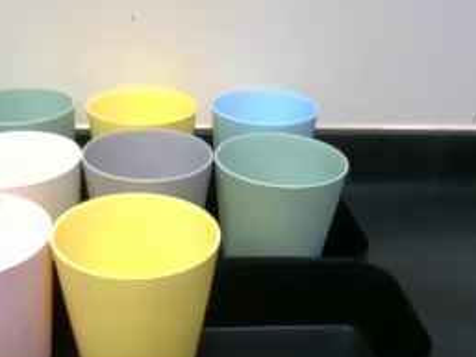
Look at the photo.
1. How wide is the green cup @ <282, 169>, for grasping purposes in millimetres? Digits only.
66
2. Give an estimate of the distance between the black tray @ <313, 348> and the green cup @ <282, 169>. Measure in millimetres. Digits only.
111
